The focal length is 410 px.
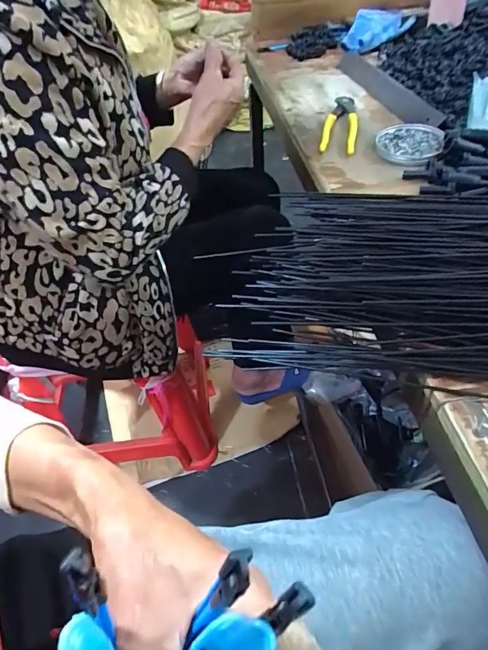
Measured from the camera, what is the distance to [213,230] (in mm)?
733

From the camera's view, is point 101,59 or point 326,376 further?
point 326,376

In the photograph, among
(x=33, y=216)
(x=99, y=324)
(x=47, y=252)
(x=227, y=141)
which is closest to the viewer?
(x=33, y=216)

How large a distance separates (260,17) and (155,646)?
1027 mm

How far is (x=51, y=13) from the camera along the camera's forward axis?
1.263 ft

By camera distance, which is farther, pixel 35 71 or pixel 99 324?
pixel 99 324

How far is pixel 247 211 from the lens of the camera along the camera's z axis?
710 mm

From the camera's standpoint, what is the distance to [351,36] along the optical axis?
78.4 cm

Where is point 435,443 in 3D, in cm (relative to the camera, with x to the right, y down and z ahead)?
(38.4, 23.8, 81.4)

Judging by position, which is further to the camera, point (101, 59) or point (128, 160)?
point (128, 160)

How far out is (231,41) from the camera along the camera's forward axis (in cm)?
189.1

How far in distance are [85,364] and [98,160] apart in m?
0.332

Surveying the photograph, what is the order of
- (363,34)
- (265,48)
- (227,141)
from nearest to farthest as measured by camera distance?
(363,34), (265,48), (227,141)

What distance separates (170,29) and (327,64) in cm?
143.7

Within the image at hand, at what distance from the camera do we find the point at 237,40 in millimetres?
1877

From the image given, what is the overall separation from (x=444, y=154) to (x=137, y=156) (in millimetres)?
398

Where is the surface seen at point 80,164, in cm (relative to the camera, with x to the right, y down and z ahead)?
(-17.3, -17.0, 43.1)

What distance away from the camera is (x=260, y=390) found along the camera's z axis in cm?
95.6

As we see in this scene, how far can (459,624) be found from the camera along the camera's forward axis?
27.7cm

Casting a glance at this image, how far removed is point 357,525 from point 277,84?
743mm

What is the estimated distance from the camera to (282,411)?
1.085m

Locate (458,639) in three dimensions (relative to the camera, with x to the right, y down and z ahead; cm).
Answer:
(14.6, 21.4, 27.7)

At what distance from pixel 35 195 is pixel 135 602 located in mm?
395
